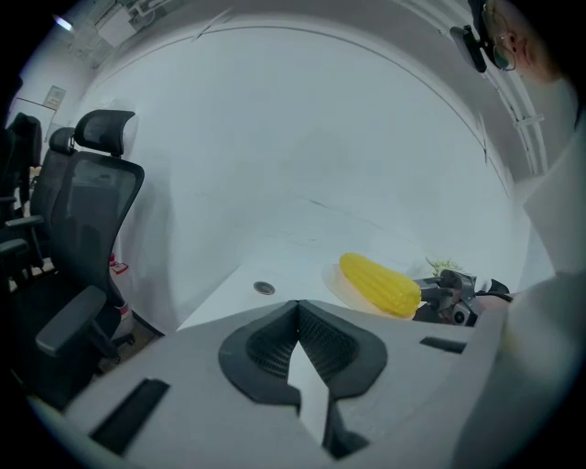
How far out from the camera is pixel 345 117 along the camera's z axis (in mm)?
453

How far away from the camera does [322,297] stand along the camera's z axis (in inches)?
18.53

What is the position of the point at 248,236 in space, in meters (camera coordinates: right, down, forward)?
(-0.174, 0.010, 0.508)

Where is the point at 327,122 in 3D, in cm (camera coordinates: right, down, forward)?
(13.0, -44.7, 45.6)

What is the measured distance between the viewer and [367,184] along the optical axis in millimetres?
491

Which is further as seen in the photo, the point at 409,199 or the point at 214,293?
the point at 409,199

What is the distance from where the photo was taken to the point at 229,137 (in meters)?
0.458

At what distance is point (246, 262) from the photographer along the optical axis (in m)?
0.521

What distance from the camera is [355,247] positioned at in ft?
1.711

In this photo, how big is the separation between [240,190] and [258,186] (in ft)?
0.235

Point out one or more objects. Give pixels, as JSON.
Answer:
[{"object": "corn", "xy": [380, 285]}]

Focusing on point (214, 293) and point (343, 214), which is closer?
point (214, 293)

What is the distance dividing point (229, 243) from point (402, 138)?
35.05 inches

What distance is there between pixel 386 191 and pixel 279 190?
435 mm

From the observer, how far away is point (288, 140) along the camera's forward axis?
465 mm

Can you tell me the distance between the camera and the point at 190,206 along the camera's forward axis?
1.605 feet

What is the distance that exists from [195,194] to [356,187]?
25.29 inches
